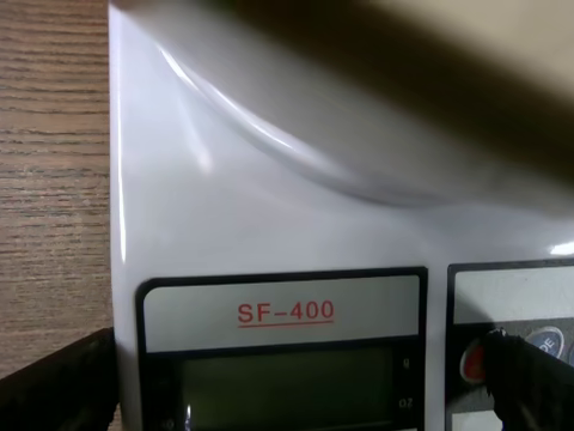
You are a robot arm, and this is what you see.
The range from the camera to the scale seen at <304, 262> is 3.5 in.
In this camera frame, the fingers aim at the scale seen at <304, 262> once they move up.
